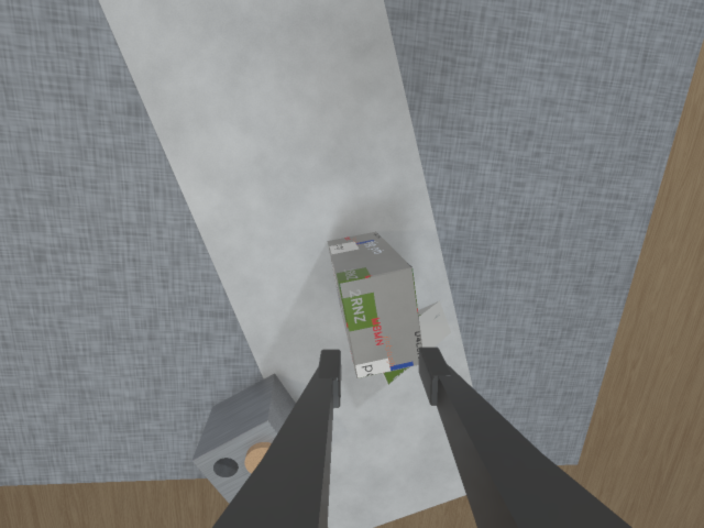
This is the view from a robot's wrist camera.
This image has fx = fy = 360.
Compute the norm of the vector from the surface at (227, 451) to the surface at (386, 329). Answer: Around 18.9cm
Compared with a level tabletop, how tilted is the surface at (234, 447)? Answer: Around 1 degree
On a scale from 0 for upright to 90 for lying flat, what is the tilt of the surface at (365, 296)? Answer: Around 90 degrees
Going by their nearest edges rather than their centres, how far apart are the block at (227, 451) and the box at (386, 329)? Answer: Around 9.7cm
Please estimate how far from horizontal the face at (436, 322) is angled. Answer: Around 25 degrees
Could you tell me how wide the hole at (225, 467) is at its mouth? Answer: Around 2.1cm
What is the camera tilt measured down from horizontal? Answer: Around 73 degrees
